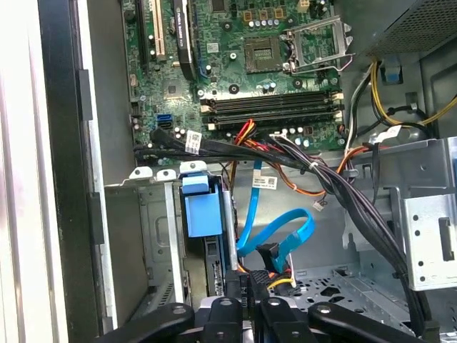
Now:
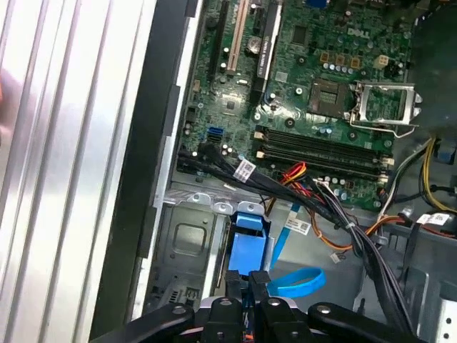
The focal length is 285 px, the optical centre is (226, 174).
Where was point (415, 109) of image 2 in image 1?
[347, 38]
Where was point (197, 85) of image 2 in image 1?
[134, 79]
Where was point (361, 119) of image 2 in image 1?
[301, 65]
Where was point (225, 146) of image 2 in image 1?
[177, 129]
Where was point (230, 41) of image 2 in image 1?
[152, 28]
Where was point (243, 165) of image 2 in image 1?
[190, 137]
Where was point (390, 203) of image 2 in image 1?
[353, 136]
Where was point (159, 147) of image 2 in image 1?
[83, 133]
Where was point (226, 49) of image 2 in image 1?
[150, 37]
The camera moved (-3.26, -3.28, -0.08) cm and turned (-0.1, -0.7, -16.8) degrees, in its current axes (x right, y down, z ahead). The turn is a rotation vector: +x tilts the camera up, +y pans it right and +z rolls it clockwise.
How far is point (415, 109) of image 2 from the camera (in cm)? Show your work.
Match in image 1: (347, 38)
Lens distortion: small
With the camera's turn undone = (347, 38) rotated by (0.1, 0.7, 16.8) degrees = (386, 78)
Shift in y = 78 - 109 = -31 px
Pixels from centre = 78 - 174 = -96 px
Depth = (focal length * move down - pixels from centre * move ahead) / shift = (285 * (-3.28) - (-96) * (-0.08)) / (-31) = (-934.8 - 7.68) / (-31) = -942.48 / (-31) = 30.4 cm
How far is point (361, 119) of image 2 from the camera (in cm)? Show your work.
Match in image 1: (301, 65)
Lens distortion: small
With the camera's turn undone = (301, 65) rotated by (0.1, 0.7, 16.8) degrees = (333, 91)
Shift in x = 333 - 361 = -28 px
Pixels from centre = 333 - 226 = 107 px
Depth = (focal length * move right - pixels from centre * move ahead) / shift = (285 * (-3.26) - 107 * (-0.08)) / (-28) = (-929.1 - (-8.56)) / (-28) = -920.54 / (-28) = 32.9 cm
